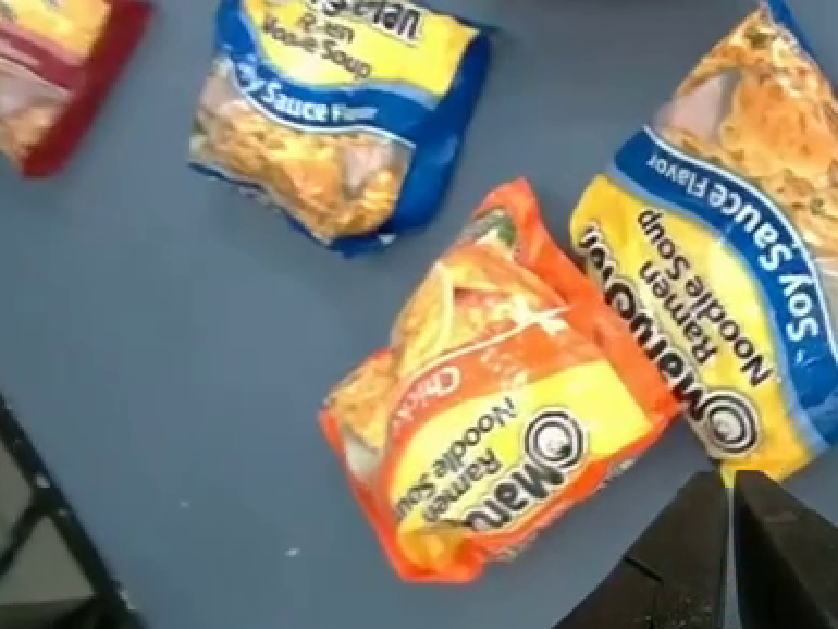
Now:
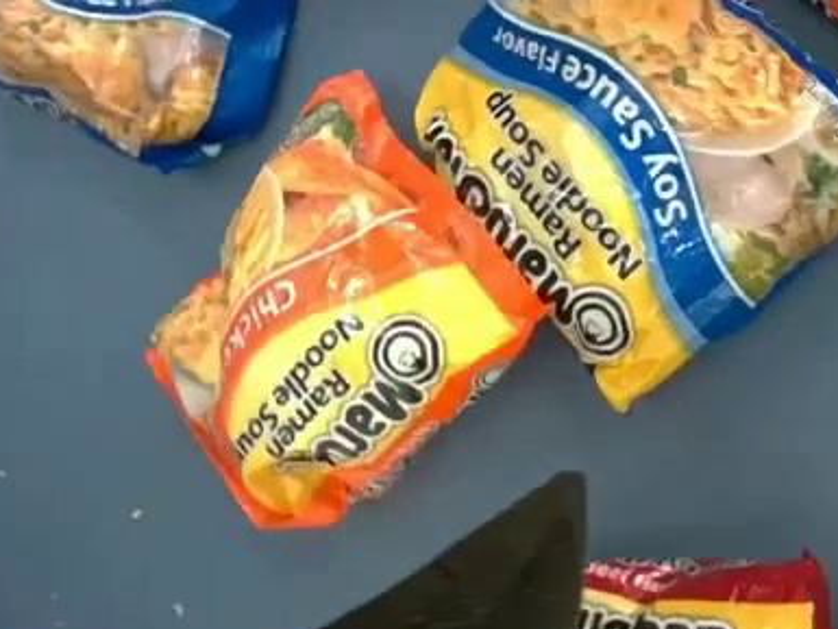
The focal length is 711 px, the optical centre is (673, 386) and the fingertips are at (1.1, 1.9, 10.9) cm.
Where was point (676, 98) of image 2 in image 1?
[813, 226]
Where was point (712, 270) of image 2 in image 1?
out of view
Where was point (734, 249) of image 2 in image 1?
out of view
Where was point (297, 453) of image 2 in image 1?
[448, 520]
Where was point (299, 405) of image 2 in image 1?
[455, 479]
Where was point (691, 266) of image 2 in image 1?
[818, 378]
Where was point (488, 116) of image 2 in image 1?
[639, 232]
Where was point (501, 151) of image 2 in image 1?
[649, 264]
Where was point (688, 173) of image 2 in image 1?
[821, 293]
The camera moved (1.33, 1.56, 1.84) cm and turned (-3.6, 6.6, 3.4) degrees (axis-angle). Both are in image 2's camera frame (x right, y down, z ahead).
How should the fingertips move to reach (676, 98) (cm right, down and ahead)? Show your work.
Same point in image 1: (813, 226)
Lens distortion: small
With the camera's turn undone = (813, 226) rotated by (3.6, -6.6, -3.4) degrees = (720, 175)
Shift in y = 175 - 98 = 77 px
Pixels from centre = 175 - 386 = -211 px
Depth = (focal length * move down - pixels from centre * move ahead) / shift = (711 * 1.56 - (-211) * 1.84) / 77 = (1109.16 - (-388.24)) / 77 = 1497.4 / 77 = 19.4 cm
Right of the camera = (x - centre x) * depth / focal length = (676 - 673) * 19.4 / 711 = 0.1 cm
Down from the camera = (y - centre y) * depth / focal length = (98 - 386) * 19.4 / 711 = -7.9 cm
From the fingertips = (right, down, depth) - fingertips = (0.1, -7.9, 19.4) - (1.1, 1.9, 10.9) = (-1.0, -9.8, 8.5) cm
Between the fingers? no
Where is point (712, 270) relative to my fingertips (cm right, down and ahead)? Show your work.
Same point in image 1: out of view, so can't triangulate
Depth by eye: about 19.3 cm
Right of the camera = (x - centre x) * depth / focal length = (712 - 673) * 19.3 / 711 = 1.1 cm
Down from the camera = (y - centre y) * depth / focal length = (270 - 386) * 19.3 / 711 = -3.1 cm
From the fingertips = (right, down, depth) - fingertips = (1.1, -3.1, 19.3) - (1.1, 1.9, 10.9) = (0.0, -5.0, 8.4) cm
Between the fingers? no
